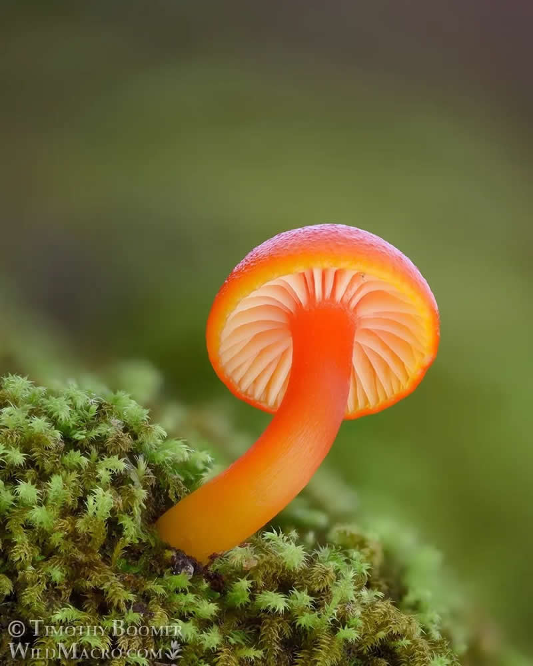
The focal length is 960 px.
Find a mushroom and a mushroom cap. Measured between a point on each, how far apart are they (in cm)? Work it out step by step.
Mushroom: pixel (303, 365), depth ~ 6.9 cm
Mushroom cap: pixel (312, 284), depth ~ 7.0 cm
Difference in the image plane ~ 0.6 cm
Depth difference = 7.0 - 6.9 = 0.1 cm
Distance = sqrt(difference in the image plane**2 + depth difference**2) = sqrt(0.6**2 + 0.1**2) = 0.6 cm
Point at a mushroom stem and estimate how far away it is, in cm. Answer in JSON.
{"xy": [276, 443], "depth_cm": 6.7}
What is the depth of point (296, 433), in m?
0.067
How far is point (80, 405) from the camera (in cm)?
6.5
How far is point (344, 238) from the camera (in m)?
0.064
